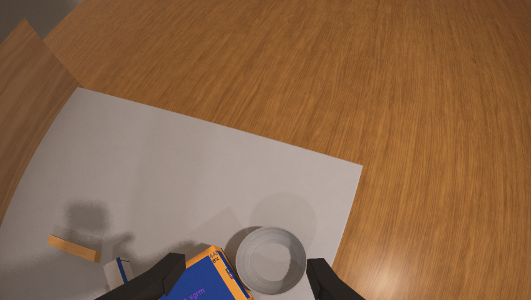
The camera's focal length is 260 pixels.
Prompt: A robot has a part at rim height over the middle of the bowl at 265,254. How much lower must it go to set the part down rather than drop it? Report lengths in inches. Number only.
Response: 1.0

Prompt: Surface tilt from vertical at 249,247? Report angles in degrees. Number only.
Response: 35

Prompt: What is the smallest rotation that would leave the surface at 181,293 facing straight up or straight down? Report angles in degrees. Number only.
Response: 0

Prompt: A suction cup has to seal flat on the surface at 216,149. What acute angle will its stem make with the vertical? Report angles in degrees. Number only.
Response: 0

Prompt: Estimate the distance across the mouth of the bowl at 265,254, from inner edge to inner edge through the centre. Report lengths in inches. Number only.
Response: 3.1

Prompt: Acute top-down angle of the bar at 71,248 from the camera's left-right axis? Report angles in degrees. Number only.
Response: 4

